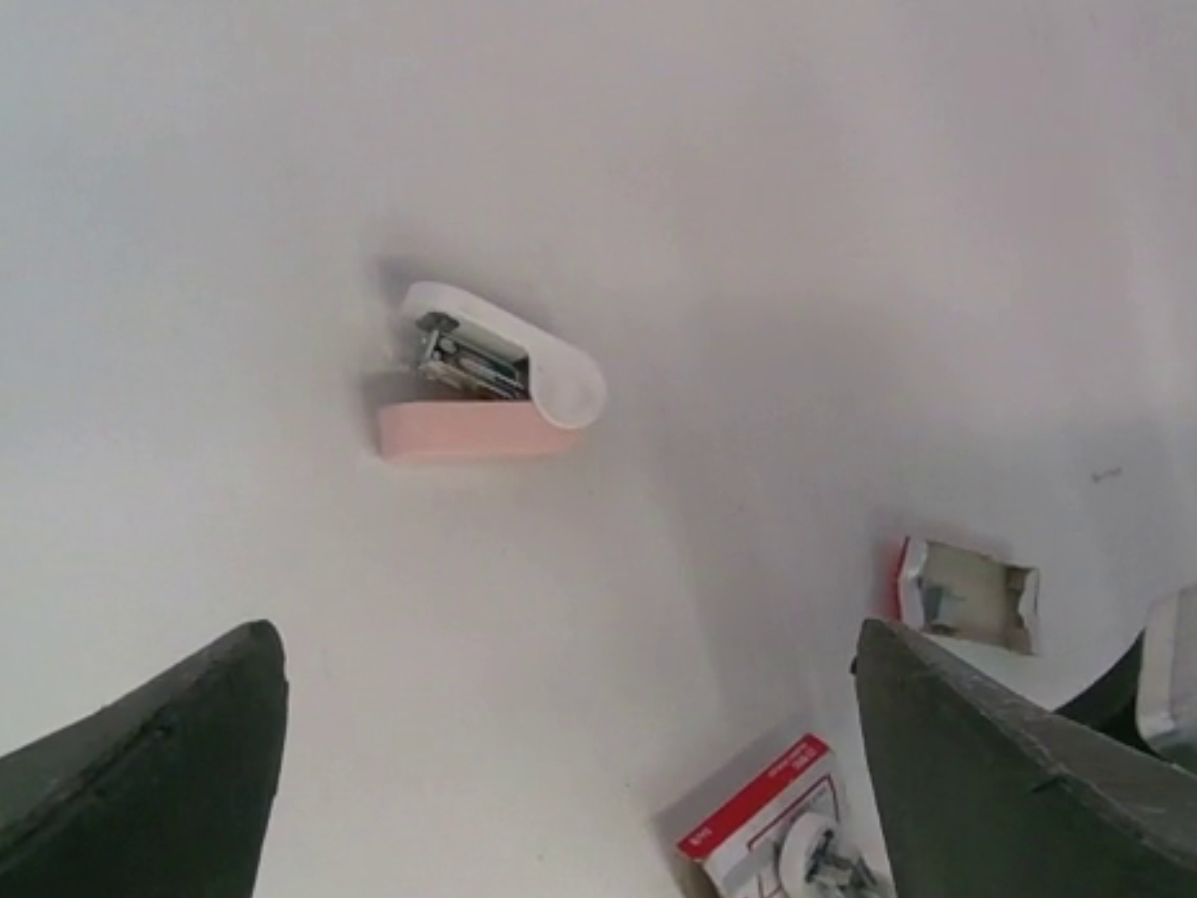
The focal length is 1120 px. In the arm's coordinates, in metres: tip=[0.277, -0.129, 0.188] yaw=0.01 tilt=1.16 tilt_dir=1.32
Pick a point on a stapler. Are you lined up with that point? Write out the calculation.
Stapler: pixel (519, 383)
Where the gripper would land, going straight down: (243, 696)
Gap right in the image: about 0.072 m
Gap up in the image: about 0.093 m
Image right, in the arm's axes = (cos(yaw), sin(yaw)) = (cos(0.01), sin(0.01)) = (1.000, 0.010)
Image up, in the arm's axes = (-sin(yaw), cos(yaw)) = (-0.010, 1.000)
Move = gap right * image right + gap up * image up = 0.072 * (1.000, 0.010) + 0.093 * (-0.010, 1.000) = (0.071, 0.094) m
New position = tip + move = (0.277, -0.129) + (0.071, 0.094) = (0.348, -0.035) m
Distance to move = sqrt(0.071^2 + 0.094^2) = 0.118 m
Lined up (within 0.02 m)? 0.118 >= 0.02, so no
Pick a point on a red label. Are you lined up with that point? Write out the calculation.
Red label: pixel (808, 749)
Where the gripper would land, going straight down: (243, 696)
Gap right in the image: about 0.190 m
Gap up in the image: about -0.016 m
Image right, in the arm's axes = (cos(yaw), sin(yaw)) = (cos(0.01), sin(0.01)) = (1.000, 0.010)
Image up, in the arm's axes = (-sin(yaw), cos(yaw)) = (-0.010, 1.000)
Move = gap right * image right + gap up * image up = 0.190 * (1.000, 0.010) + (-0.016) * (-0.010, 1.000) = (0.190, -0.014) m
New position = tip + move = (0.277, -0.129) + (0.190, -0.014) = (0.467, -0.143) m
Distance to move = sqrt(0.190^2 + (-0.014)^2) = 0.191 m
Lined up (within 0.02 m)? 0.191 >= 0.02, so no
